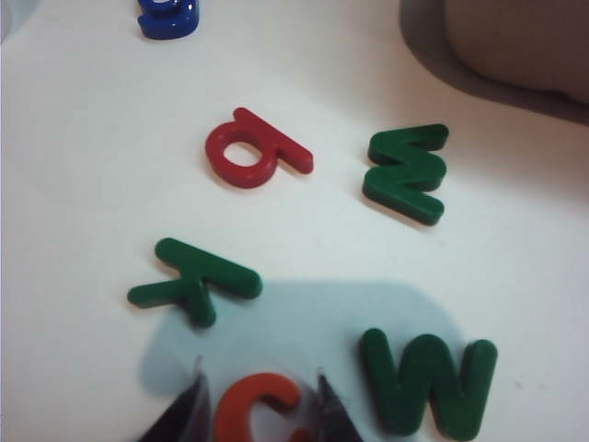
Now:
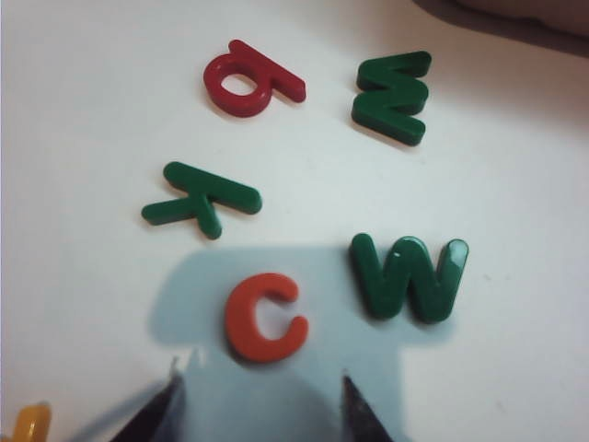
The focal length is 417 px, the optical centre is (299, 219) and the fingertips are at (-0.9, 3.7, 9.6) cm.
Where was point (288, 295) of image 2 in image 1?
[289, 402]
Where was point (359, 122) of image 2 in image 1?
[371, 197]
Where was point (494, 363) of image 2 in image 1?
out of view
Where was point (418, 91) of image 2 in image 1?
[434, 167]
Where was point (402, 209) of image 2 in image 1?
[420, 299]
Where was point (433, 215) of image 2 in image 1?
[454, 308]
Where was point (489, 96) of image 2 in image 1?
[512, 172]
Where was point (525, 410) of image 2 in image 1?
out of view
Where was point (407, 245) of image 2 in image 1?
[426, 345]
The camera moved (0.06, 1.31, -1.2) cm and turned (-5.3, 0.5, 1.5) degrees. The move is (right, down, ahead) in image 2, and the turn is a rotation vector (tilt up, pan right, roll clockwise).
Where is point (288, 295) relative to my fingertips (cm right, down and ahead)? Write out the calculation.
Match in image 1: (289, 402)
Lens distortion: small
With the camera's turn undone = (289, 402) rotated by (5.3, -0.5, -1.5) degrees = (290, 358)
Shift in y = 358 − 295 = 63 px
Pixels from centre = 358 − 219 = 139 px
Depth = (focal length × move down − pixels from centre × move ahead) ÷ shift = (417 × 1.31 − 139 × (-1.2)) ÷ 63 = (546.27 − (-166.8)) ÷ 63 = 713.07 ÷ 63 = 11.3 cm
Right of the camera = (x − centre x) × depth ÷ focal length = (288 − 299) × 11.3 ÷ 417 = -0.3 cm
Down from the camera = (y − centre y) × depth ÷ focal length = (295 − 219) × 11.3 ÷ 417 = 2.1 cm
From the fingertips = (right, down, depth) − fingertips = (-0.3, 2.1, 11.3) − (-0.9, 3.7, 9.6) = (0.6, -1.6, 1.7) cm
Is that point where the fingertips would close? no
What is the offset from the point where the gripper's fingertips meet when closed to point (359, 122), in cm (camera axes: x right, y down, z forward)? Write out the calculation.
Match in image 1: (371, 197)
Lens distortion: small
With the camera's turn undone = (371, 197) rotated by (5.3, -0.5, -1.5) degrees = (367, 156)
Shift in y = 156 − 122 = 34 px
Pixels from centre = 156 − 219 = -63 px
Depth = (focal length × move down − pixels from centre × move ahead) ÷ shift = (417 × 1.31 − (-63) × (-1.2)) ÷ 34 = (546.27 − 75.6) ÷ 34 = 470.67 ÷ 34 = 13.8 cm
Right of the camera = (x − centre x) × depth ÷ focal length = (359 − 299) × 13.8 ÷ 417 = 2.0 cm
Down from the camera = (y − centre y) × depth ÷ focal length = (122 − 219) × 13.8 ÷ 417 = -3.2 cm
From the fingertips = (right, down, depth) − fingertips = (2.0, -3.2, 13.8) − (-0.9, 3.7, 9.6) = (2.9, -6.9, 4.2) cm
Is that point where the fingertips would close? no
